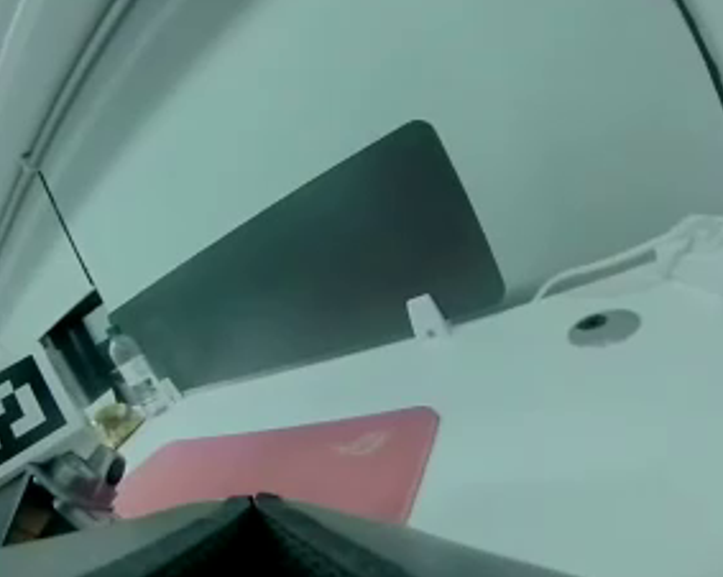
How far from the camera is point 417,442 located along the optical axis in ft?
1.019

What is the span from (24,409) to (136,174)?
1053 mm

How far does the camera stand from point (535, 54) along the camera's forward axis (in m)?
0.586

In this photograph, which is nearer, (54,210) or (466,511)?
(466,511)

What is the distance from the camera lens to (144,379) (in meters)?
0.714

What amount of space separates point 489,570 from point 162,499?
0.430 m

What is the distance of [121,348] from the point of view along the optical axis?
27.74 inches

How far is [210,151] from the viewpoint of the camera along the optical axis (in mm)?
864

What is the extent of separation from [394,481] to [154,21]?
3.678ft

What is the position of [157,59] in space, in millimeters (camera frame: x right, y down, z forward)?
(-496, -609, 827)

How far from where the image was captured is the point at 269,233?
0.547 meters

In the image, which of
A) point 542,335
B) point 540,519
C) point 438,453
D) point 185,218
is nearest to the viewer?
point 540,519

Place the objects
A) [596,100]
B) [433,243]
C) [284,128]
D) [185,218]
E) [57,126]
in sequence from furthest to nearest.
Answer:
[57,126]
[185,218]
[284,128]
[596,100]
[433,243]

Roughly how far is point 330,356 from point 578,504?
17.00 inches

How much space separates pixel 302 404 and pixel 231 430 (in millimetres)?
115

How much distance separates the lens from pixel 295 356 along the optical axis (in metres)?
0.615

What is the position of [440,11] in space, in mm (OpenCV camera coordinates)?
(157, -471, 607)

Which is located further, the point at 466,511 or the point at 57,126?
the point at 57,126

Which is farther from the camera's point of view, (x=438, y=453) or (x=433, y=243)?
(x=433, y=243)

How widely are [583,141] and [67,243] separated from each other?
64.64 inches

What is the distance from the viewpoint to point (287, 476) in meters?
0.334

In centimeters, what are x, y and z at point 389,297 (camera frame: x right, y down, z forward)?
(3.7, 1.2, 52.0)

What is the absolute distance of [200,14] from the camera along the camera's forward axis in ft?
2.453
